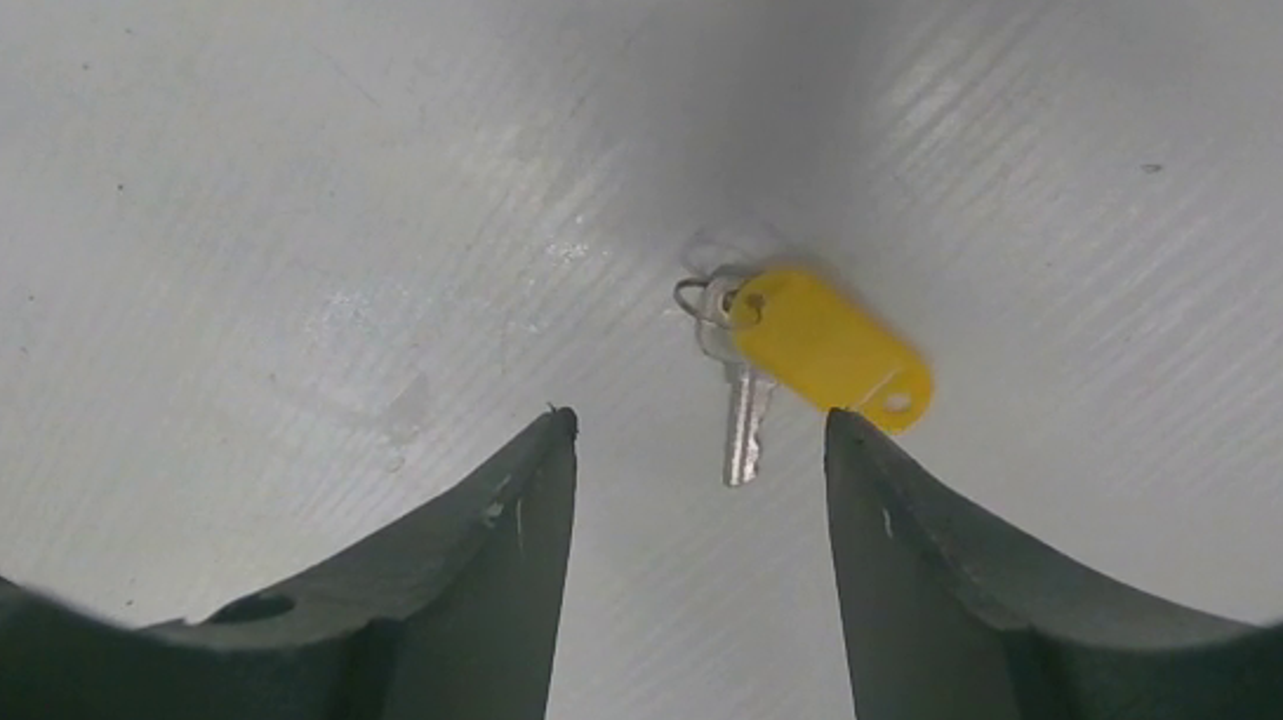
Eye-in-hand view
Can the hand, opened 0.9 centimeters, get around the yellow tag? Yes or no?
Answer:
No.
Need to know how long the yellow tag is before moving on.
Answer:
Approx. 4.7 centimeters.
what depth is the yellow tag at
Answer:
Approx. 18.3 centimeters.
